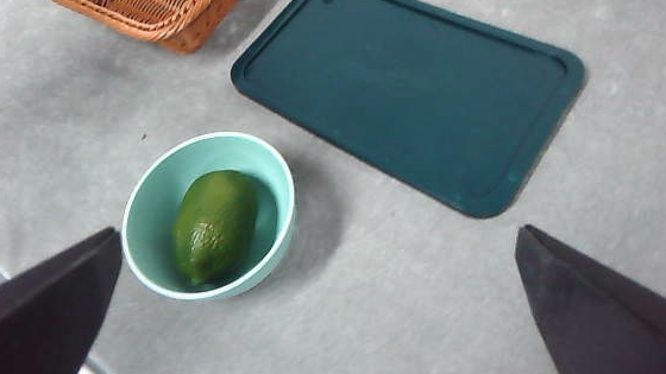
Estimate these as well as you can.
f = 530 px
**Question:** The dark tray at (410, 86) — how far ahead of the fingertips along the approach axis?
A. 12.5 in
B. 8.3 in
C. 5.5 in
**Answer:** A

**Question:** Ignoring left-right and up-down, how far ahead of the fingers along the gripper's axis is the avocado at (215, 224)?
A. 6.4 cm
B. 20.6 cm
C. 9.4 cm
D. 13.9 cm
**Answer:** B

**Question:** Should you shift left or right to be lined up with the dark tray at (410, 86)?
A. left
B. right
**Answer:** B

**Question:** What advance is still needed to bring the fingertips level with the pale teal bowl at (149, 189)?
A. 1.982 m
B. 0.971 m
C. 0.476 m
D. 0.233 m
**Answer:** D

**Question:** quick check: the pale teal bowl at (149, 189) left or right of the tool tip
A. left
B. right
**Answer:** A

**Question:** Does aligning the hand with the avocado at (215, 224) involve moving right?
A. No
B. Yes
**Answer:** A

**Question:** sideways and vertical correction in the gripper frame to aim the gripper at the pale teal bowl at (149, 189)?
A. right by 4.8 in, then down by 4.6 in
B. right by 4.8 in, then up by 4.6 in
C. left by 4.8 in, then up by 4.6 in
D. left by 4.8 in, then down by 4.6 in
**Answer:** D

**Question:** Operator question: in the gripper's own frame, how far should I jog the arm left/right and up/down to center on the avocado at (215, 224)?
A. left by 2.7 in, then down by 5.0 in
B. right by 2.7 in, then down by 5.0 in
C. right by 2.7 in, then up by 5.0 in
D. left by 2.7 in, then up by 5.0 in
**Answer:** A

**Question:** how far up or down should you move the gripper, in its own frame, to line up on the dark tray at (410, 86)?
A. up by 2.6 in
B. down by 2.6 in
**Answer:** B

